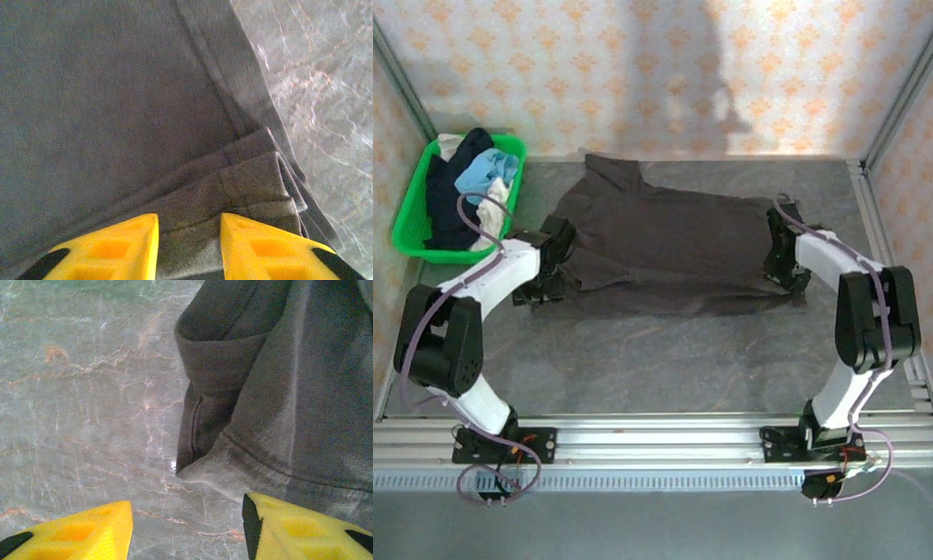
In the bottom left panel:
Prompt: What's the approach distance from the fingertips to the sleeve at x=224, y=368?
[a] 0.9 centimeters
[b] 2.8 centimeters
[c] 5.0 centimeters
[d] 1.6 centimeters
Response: c

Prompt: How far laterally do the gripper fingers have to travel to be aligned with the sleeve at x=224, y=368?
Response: 1.9 centimeters right

